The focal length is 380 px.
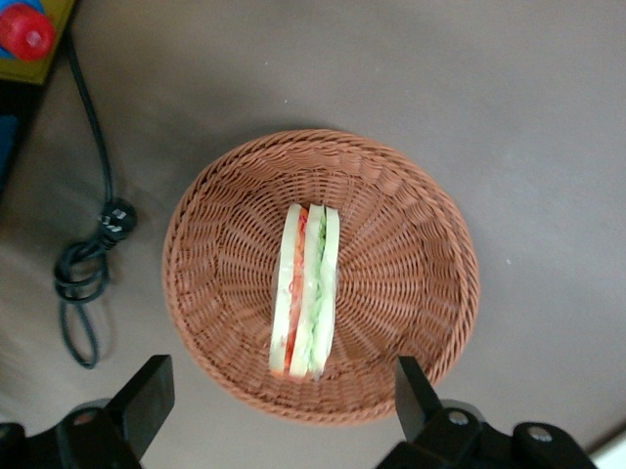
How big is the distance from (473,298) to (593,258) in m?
0.14

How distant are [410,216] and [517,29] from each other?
184mm

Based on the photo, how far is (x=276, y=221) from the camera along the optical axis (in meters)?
0.38

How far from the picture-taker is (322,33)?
0.34 m

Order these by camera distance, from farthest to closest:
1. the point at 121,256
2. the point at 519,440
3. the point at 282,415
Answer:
the point at 121,256
the point at 282,415
the point at 519,440

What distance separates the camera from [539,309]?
1.259 feet

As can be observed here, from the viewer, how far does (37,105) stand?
392mm

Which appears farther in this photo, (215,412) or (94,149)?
(215,412)

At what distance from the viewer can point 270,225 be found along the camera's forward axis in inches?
15.24

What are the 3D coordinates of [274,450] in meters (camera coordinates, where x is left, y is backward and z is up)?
(0.052, -0.474, -0.266)

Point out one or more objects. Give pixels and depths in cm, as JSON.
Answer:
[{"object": "sandwich", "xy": [305, 291], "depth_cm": 32.2}, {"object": "basket", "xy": [401, 264], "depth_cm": 38.0}]

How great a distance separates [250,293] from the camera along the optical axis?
41.2cm

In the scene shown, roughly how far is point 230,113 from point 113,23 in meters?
0.14

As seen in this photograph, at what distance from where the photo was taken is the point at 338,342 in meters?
0.41

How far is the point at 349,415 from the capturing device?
38.8 cm

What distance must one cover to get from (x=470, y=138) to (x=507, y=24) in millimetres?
97

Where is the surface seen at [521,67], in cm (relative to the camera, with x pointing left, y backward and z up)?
(-18.1, -33.1, 15.1)

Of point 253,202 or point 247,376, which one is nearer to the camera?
point 253,202
